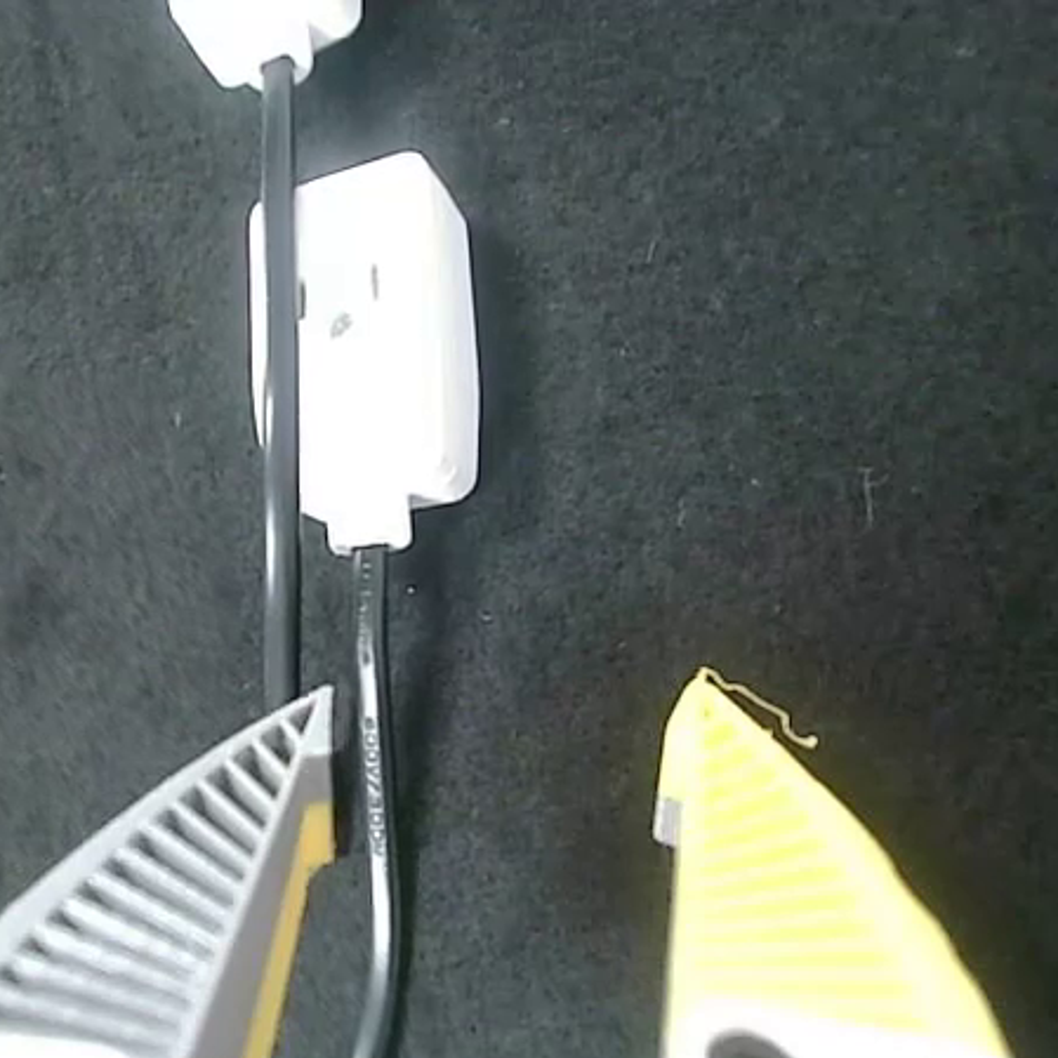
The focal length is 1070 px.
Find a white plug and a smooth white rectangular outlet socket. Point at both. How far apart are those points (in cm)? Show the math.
White plug: pixel (236, 36), depth ≈ 17.4 cm
Smooth white rectangular outlet socket: pixel (382, 236), depth ≈ 15.2 cm
Gap in the image plane ≈ 4.5 cm
Depth gap = 17.4 - 15.2 = 2.2 cm
Distance = √(gap in the image plane² + depth gap²) = √(4.5² + 2.2²) = 5.0 cm
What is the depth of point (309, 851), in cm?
11.2
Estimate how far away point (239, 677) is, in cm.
17.0
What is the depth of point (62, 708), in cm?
18.2
